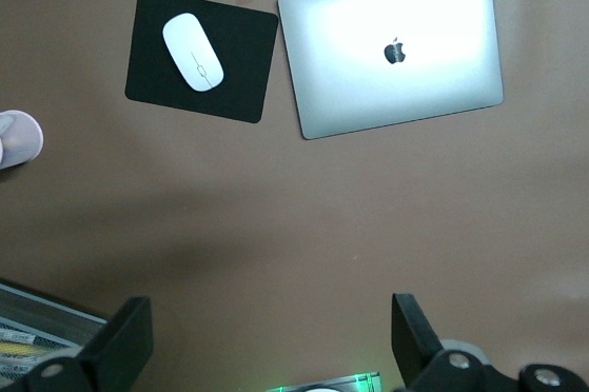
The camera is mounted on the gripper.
Prompt: Which side of centre, right or left, is the only one the laptop is present in?
Response: Right.

Prompt: Suppose a calibration error shifted a marker from the laptop to the white mouse. In which direction is the shift, right or left?
Response: Left.

Prompt: Which vertical rule-of-thirds line is the white mouse nearer to: right or left?
Response: Left.

